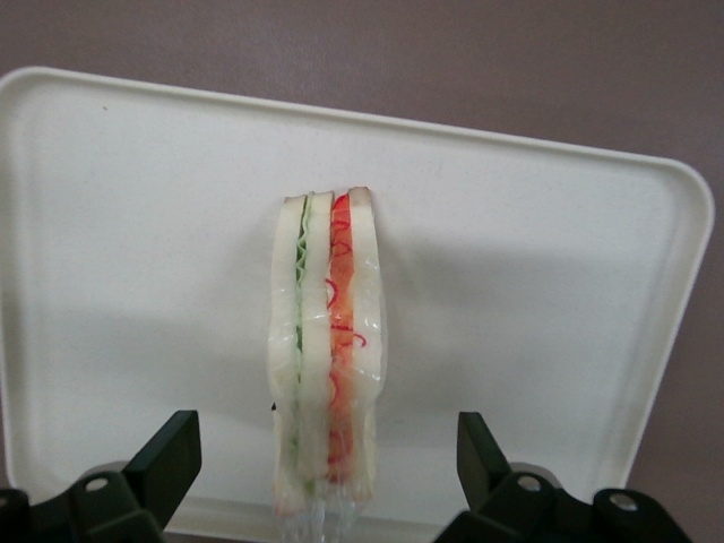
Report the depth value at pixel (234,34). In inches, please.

8.6in

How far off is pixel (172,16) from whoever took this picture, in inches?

8.6in

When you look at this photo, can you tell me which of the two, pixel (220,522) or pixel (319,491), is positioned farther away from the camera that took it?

pixel (220,522)

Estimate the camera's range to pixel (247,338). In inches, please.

10.1in

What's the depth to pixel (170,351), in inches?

10.2in

